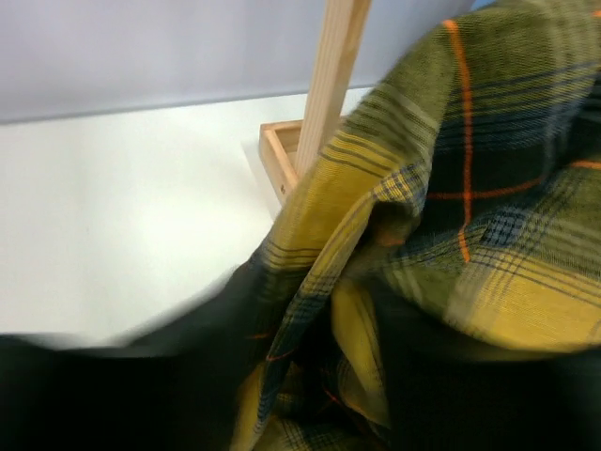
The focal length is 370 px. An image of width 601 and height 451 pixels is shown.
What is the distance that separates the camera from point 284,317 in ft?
0.30

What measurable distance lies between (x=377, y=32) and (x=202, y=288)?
1.856 ft

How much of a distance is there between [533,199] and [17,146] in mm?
608

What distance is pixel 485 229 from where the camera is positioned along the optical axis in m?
0.12

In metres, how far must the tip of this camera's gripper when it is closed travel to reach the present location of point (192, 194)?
0.38

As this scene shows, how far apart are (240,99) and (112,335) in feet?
1.54

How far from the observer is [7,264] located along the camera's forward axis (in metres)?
0.39

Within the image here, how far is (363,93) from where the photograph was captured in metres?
0.72

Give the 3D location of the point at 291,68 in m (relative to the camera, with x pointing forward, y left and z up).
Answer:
(0.667, 0.025, 0.288)

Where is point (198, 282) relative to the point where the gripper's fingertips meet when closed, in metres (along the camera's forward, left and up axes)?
(0.259, 0.120, -0.043)

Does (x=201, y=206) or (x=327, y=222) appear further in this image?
(x=201, y=206)

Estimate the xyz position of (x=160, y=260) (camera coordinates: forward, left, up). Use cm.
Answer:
(41.8, 16.6, -4.0)

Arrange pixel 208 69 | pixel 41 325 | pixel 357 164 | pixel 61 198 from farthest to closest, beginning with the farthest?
pixel 208 69 → pixel 61 198 → pixel 41 325 → pixel 357 164

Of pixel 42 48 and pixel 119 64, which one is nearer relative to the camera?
pixel 42 48

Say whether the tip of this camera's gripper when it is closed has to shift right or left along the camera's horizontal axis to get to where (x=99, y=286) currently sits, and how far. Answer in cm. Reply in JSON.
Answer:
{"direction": "left", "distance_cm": 22.1}

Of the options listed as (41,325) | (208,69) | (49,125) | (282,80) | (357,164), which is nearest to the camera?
(357,164)

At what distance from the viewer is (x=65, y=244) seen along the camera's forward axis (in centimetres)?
41.2

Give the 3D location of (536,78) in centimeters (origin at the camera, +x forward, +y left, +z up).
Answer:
(9.7, -6.2, 4.0)

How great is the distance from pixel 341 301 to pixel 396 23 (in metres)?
0.72

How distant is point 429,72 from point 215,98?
61.2cm

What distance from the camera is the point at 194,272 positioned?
1.364ft

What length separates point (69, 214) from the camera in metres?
0.44

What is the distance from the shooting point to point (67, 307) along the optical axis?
1.209ft

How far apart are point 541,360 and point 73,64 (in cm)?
65.1

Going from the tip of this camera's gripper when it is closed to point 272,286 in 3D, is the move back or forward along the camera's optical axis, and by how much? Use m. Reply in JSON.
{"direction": "back", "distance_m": 0.051}

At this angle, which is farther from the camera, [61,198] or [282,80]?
[282,80]

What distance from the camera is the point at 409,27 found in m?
0.70
